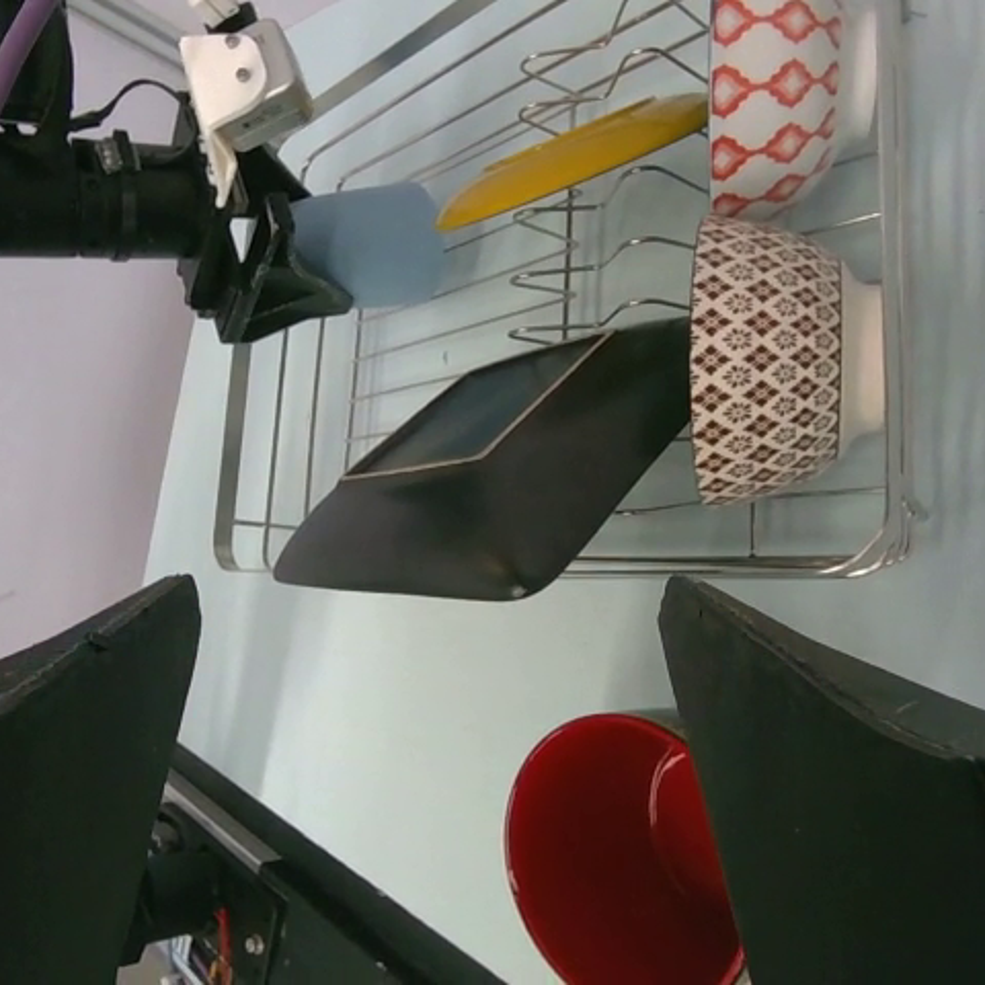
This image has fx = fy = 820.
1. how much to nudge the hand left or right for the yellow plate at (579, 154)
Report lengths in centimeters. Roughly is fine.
right 6 cm
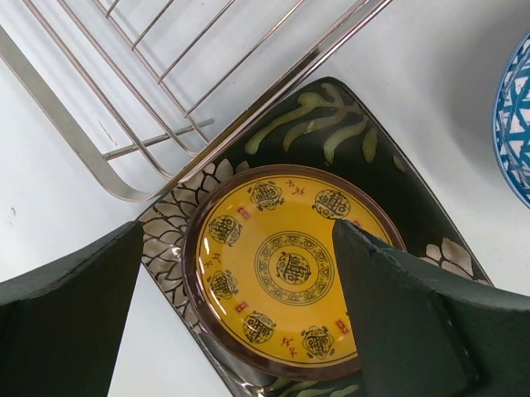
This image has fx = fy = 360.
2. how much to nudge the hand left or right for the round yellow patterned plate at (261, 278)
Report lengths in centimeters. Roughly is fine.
right 2 cm
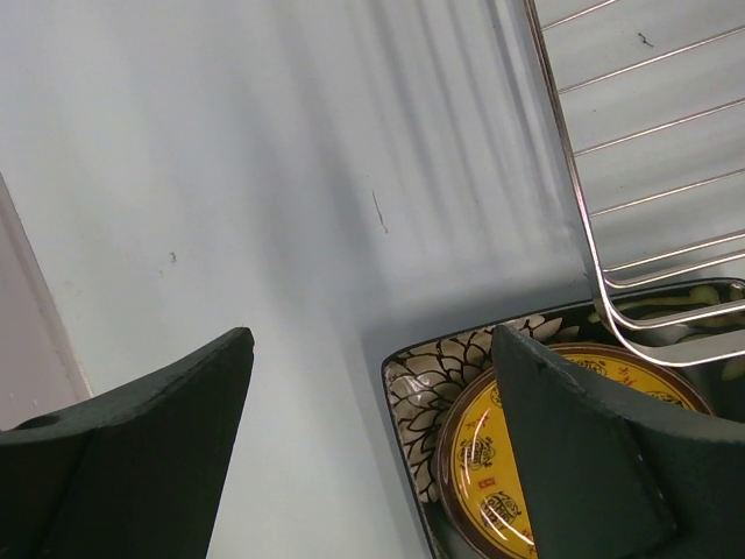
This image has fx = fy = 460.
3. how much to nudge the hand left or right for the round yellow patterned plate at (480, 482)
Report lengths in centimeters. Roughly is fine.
right 6 cm
